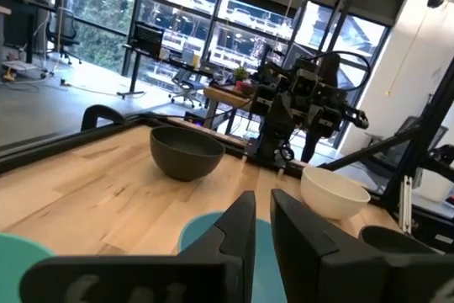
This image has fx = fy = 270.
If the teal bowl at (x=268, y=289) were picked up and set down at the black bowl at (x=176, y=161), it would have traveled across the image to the left.
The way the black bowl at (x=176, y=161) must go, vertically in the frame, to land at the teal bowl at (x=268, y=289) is down.
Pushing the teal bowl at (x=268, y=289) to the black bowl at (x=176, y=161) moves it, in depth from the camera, farther
